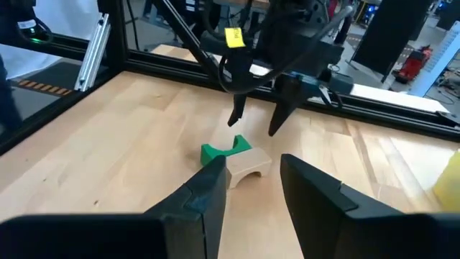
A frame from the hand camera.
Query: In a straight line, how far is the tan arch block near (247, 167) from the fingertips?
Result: 6.7 in
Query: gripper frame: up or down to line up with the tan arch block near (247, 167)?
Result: down
